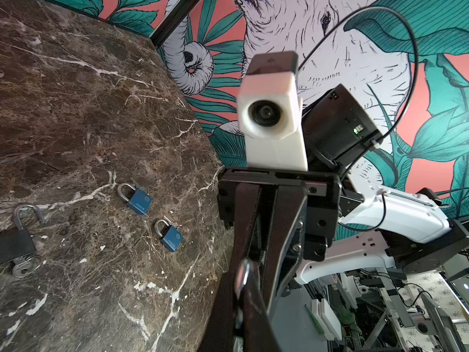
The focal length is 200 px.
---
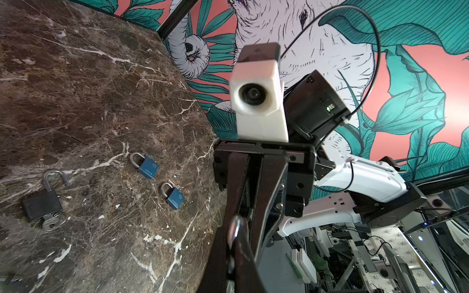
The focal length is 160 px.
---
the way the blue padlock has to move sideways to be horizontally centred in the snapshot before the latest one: right.
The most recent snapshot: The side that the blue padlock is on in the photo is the left.
